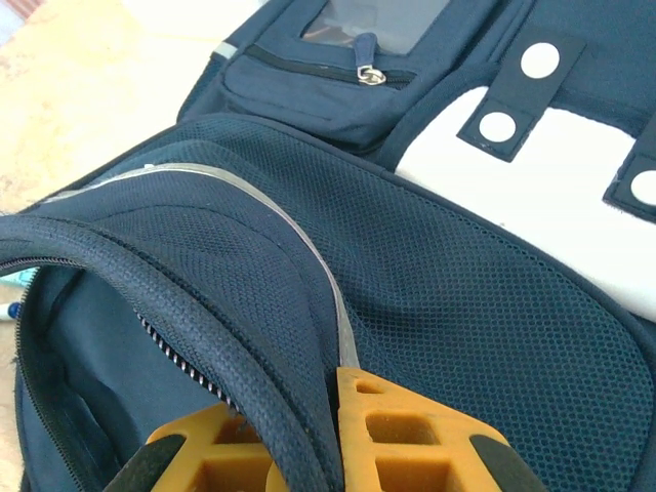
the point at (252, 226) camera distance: 9.5 centimetres
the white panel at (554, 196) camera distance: 15.5 centimetres
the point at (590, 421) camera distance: 11.7 centimetres
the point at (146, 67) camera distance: 40.6 centimetres
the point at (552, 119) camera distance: 17.0 centimetres
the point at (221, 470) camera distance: 6.0 centimetres
